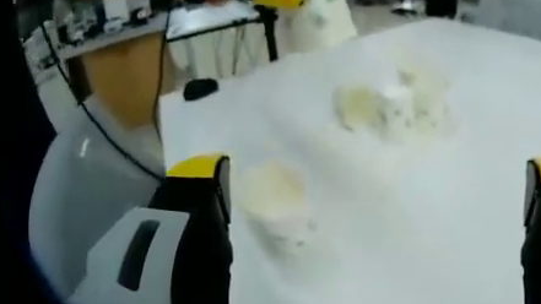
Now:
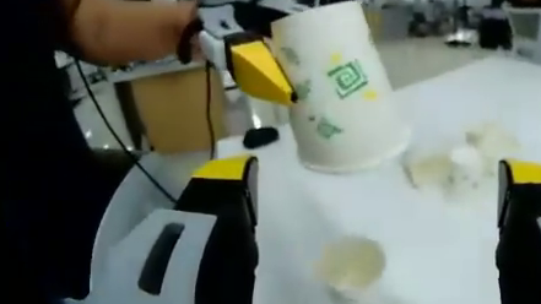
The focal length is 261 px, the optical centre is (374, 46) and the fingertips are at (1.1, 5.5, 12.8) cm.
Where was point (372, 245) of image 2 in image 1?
[294, 174]
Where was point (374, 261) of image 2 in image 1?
[296, 190]
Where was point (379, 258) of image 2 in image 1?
[301, 186]
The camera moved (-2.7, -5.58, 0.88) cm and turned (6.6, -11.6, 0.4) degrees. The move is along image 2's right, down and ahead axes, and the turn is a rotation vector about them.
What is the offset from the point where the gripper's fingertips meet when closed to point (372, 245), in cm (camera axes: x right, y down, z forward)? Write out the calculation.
Same point in image 1: (294, 174)
Lens distortion: too large to triangulate
Estimated depth ≈ 20.4 cm
Right of the camera ≈ -0.2 cm
Down from the camera ≈ 19.9 cm
From the fingertips = (right, down, depth) - fingertips = (-0.2, 19.9, 20.4) - (1.1, 5.5, 12.8) = (-1.3, 14.4, 7.6) cm
Between the fingers? no
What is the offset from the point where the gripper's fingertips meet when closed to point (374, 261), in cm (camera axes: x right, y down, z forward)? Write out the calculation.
Same point in image 1: (296, 190)
Lens distortion: too large to triangulate
Estimated depth ≈ 18.5 cm
Right of the camera ≈ 0.1 cm
Down from the camera ≈ 20.5 cm
From the fingertips = (right, down, depth) - fingertips = (0.1, 20.5, 18.5) - (1.1, 5.5, 12.8) = (-1.0, 15.0, 5.7) cm
Between the fingers? no
